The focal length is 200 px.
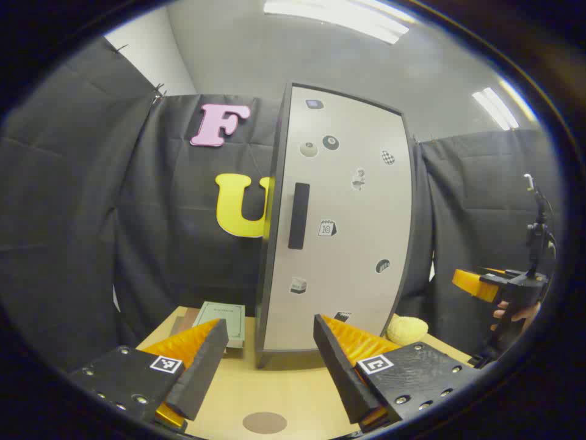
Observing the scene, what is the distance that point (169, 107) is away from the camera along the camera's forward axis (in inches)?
33.34

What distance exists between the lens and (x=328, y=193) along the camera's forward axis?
0.44 metres

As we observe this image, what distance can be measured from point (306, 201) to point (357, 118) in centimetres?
32.6

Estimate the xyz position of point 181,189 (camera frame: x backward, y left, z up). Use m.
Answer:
(-0.839, 0.544, 0.177)

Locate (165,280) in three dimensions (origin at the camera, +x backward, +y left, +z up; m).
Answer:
(-0.795, 0.643, -0.351)

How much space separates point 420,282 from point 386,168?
0.93 m

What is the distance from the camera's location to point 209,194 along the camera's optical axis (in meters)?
0.87

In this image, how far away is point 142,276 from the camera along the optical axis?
73.9cm

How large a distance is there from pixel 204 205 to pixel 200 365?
2.927 ft

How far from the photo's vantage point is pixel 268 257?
413 millimetres

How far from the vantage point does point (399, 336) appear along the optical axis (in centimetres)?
54.7

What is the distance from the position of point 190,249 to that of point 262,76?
2104 millimetres

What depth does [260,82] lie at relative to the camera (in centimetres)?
155.3

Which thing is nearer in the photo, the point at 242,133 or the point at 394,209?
the point at 394,209

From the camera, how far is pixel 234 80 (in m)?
1.53

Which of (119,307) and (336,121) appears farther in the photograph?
(119,307)

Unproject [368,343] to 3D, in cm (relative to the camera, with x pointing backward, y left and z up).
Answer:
(-9.5, -5.1, -8.8)

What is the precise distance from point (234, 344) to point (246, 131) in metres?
1.10

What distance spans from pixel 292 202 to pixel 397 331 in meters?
0.70

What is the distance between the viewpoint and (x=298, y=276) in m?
0.42

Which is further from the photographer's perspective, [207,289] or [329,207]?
[207,289]
